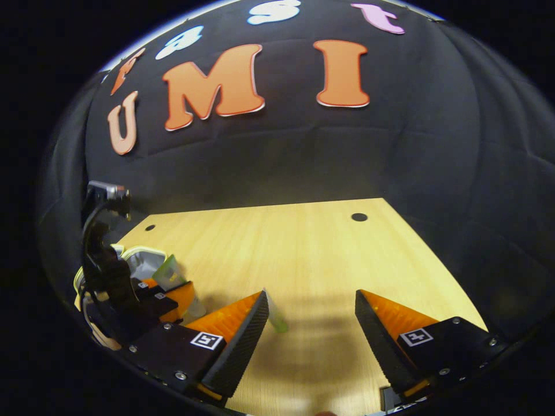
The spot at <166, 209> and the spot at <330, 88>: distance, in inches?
Best guess: 33.9 in.

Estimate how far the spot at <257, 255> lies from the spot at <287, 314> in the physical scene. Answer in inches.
Close to 8.2 in.

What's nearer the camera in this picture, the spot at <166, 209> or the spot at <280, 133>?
I'd say the spot at <280, 133>.

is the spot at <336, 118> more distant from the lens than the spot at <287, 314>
Yes

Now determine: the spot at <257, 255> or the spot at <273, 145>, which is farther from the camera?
the spot at <273, 145>

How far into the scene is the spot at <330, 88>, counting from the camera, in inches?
Somewhere near 17.7 in.

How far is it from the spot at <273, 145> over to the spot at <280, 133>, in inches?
It's about 1.9 in.

